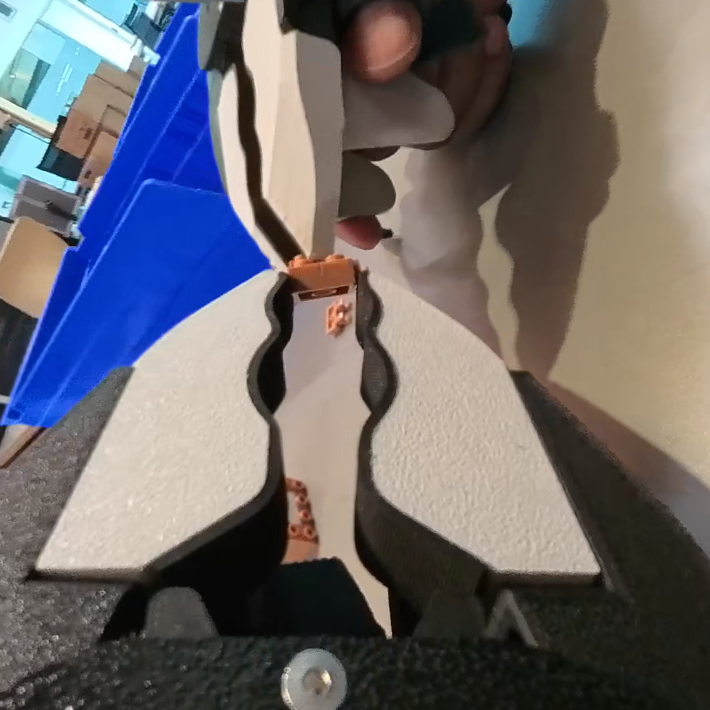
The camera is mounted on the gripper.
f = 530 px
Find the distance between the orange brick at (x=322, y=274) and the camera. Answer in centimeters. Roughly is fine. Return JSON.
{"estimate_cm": 13}
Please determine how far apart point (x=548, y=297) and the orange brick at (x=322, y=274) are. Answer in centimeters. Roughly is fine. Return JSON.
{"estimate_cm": 8}
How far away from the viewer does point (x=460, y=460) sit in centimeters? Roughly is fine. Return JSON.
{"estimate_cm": 8}
